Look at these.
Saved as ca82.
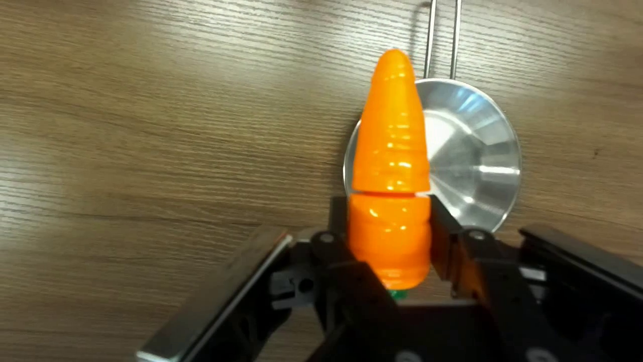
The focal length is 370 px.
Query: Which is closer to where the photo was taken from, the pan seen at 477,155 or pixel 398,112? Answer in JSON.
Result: {"value": "pixel 398,112"}
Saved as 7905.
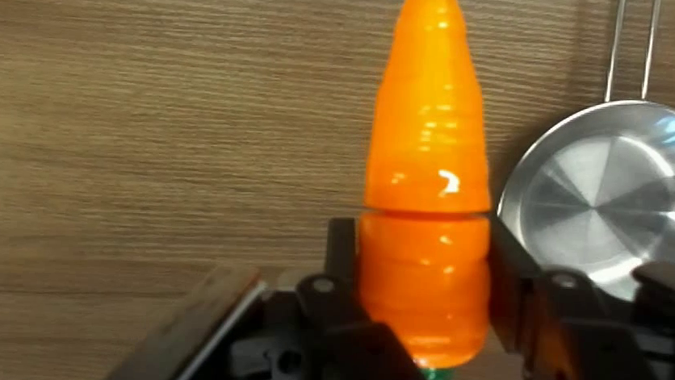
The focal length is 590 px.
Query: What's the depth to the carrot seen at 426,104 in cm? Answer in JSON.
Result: {"value_cm": 14.4}
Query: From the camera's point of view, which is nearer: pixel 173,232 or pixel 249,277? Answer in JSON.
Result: {"value": "pixel 249,277"}
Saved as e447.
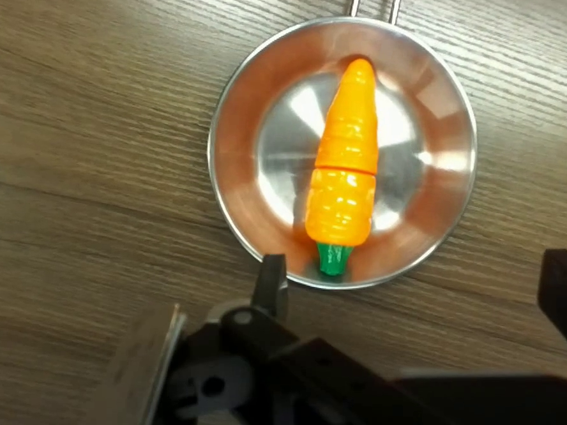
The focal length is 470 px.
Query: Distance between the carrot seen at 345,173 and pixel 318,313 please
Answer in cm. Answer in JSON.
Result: {"value_cm": 9.3}
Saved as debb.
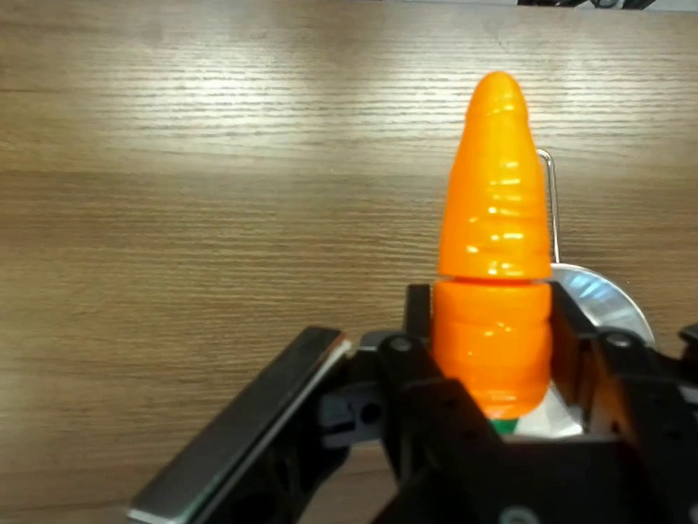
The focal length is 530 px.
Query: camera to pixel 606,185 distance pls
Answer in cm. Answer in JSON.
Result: {"value_cm": 33.6}
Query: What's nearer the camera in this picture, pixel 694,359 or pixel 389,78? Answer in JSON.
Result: {"value": "pixel 694,359"}
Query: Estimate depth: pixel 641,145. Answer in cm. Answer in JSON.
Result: {"value_cm": 33.5}
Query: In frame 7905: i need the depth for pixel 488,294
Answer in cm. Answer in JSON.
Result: {"value_cm": 14.2}
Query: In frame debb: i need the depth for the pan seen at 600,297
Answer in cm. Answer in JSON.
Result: {"value_cm": 32.0}
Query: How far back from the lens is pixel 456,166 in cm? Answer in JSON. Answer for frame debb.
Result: {"value_cm": 15.3}
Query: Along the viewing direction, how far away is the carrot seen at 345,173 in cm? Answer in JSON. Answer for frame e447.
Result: {"value_cm": 23.4}
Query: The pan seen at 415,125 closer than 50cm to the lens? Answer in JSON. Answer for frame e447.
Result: {"value": true}
